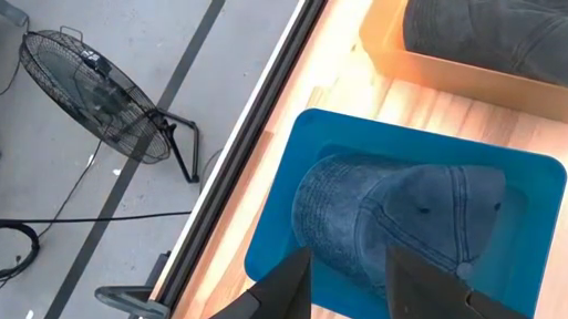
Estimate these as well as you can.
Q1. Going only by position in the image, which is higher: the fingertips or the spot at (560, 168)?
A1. In the image, the spot at (560, 168) appears higher than the fingertips.

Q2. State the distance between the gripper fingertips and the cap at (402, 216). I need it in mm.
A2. It's 191 mm.

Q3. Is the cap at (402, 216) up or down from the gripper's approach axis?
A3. You'd move down.

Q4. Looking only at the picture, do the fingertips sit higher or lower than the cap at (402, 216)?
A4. The fingertips are lower in the picture.

